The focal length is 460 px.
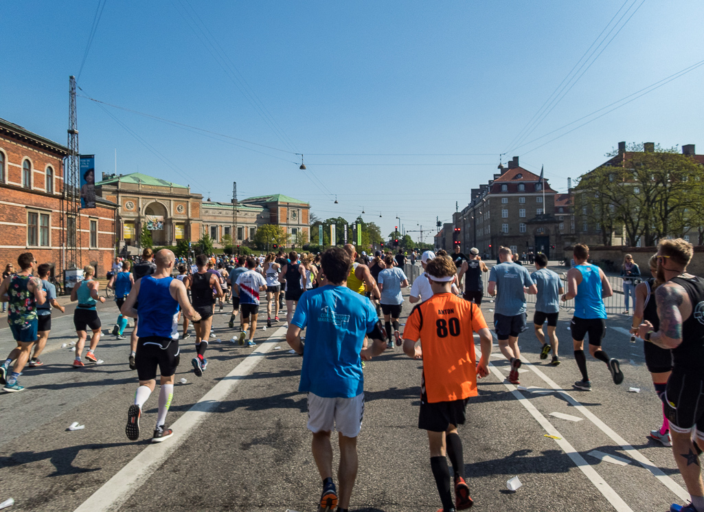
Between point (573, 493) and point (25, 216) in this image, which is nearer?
point (573, 493)

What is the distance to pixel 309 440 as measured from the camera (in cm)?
473

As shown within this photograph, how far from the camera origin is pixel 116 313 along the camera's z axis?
17.0 m

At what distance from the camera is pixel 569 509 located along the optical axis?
335 centimetres

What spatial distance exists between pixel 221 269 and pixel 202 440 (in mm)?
17855

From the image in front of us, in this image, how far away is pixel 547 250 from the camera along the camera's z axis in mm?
74562

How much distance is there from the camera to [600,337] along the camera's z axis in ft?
20.8

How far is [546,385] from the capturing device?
22.0 feet

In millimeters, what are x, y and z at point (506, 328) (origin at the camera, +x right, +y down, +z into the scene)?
(2318, 1082, 6863)

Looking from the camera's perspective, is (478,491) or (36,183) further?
(36,183)

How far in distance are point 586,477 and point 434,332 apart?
1869 millimetres

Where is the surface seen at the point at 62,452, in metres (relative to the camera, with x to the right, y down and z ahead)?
(-2.85, 1.93, 4.50)

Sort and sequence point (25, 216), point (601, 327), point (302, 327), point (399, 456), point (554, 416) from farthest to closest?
point (25, 216)
point (601, 327)
point (554, 416)
point (399, 456)
point (302, 327)

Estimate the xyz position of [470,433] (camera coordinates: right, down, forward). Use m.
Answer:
(1.26, 1.89, 4.89)

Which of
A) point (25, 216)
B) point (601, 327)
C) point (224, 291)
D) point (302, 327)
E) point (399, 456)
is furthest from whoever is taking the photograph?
point (25, 216)

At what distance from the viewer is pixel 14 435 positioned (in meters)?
4.98

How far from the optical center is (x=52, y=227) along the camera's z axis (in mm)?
33562

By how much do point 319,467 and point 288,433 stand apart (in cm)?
165

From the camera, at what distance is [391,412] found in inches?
219

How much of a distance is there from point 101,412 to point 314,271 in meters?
7.47

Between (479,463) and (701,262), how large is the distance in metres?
24.5

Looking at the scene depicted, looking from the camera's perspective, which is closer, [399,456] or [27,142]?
[399,456]

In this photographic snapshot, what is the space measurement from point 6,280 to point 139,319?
3826 millimetres
